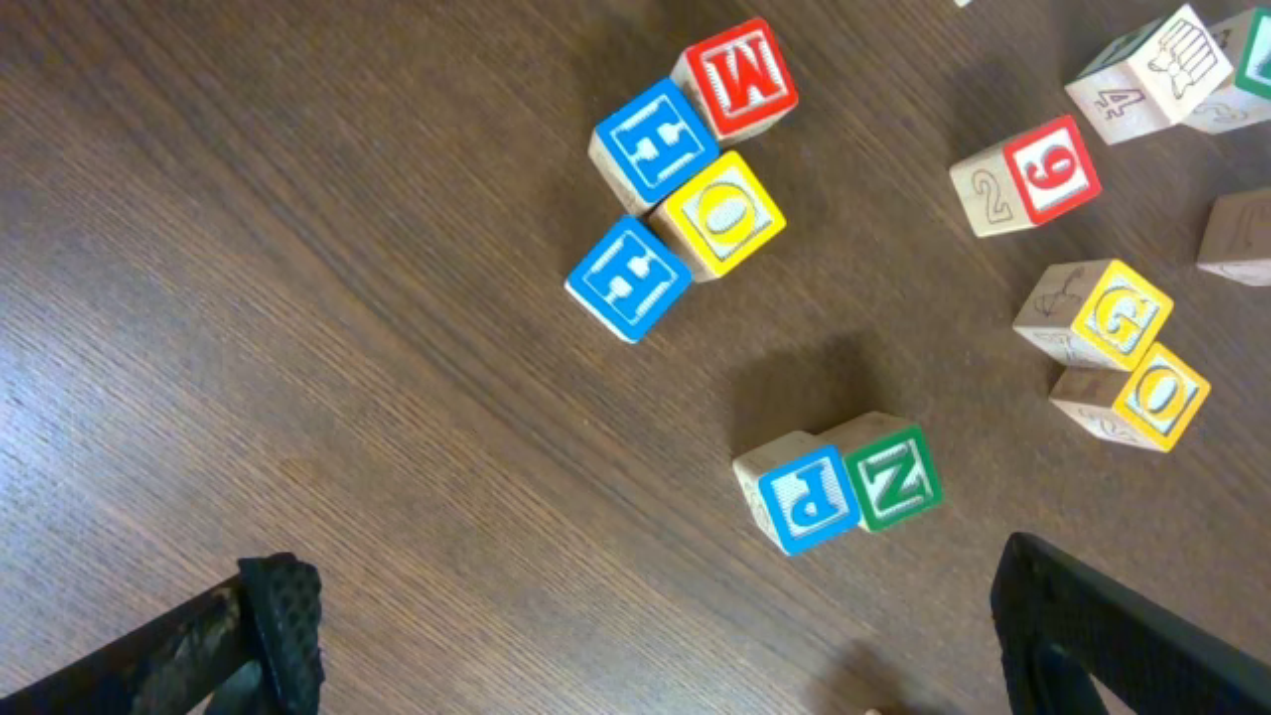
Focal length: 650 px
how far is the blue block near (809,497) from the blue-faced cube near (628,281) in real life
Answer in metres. Roughly 0.094 metres
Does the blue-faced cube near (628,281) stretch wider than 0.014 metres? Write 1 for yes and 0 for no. 1
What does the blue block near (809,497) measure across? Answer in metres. Roughly 0.029 metres
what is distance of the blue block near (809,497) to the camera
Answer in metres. Roughly 0.216 metres
